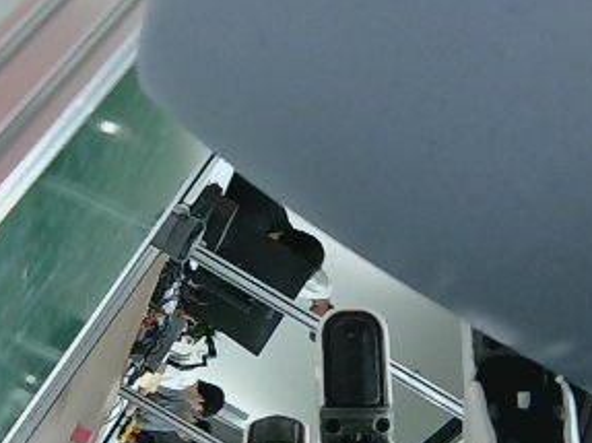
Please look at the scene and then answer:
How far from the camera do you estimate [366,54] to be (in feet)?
0.37

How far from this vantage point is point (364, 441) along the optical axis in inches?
8.88

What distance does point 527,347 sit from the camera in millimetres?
124

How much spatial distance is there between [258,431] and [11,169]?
0.13 m

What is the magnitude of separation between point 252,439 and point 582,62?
0.495 feet

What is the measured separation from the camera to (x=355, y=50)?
0.11 metres

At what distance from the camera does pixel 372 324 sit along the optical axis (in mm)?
234

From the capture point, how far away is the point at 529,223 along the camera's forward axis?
0.366ft

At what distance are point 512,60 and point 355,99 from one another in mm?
19

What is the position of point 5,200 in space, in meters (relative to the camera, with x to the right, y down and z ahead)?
(-0.097, -0.007, 0.320)

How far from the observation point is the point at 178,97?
0.436 feet

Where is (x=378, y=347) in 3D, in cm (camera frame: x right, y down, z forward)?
(2.0, 3.1, 23.2)

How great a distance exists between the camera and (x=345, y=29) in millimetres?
114

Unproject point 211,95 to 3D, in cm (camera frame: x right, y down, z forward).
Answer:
(-1.1, -1.6, 12.8)

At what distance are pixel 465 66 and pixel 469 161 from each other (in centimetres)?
1.1

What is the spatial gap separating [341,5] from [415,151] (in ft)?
0.06

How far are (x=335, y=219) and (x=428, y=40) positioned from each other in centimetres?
2.9

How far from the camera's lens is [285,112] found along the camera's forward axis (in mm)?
122
